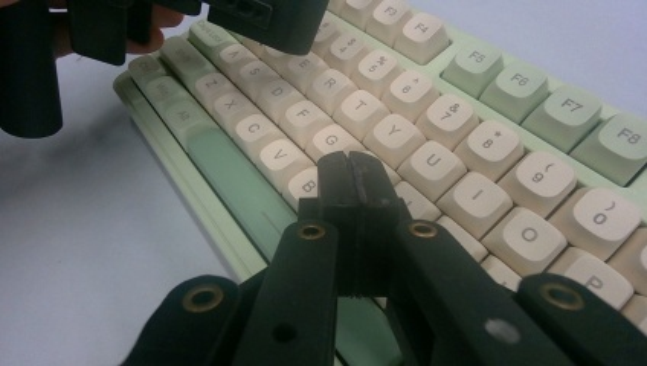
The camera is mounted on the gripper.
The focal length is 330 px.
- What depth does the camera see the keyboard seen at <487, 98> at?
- The keyboard seen at <487, 98> sits about 12.7cm away.
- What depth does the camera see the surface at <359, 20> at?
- The surface at <359, 20> sits about 16.0cm away.
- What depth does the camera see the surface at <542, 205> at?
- The surface at <542, 205> sits about 10.2cm away.
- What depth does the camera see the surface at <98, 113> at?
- The surface at <98, 113> sits about 19.6cm away.
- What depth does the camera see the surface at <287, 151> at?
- The surface at <287, 151> sits about 12.8cm away.
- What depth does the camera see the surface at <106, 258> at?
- The surface at <106, 258> sits about 14.8cm away.
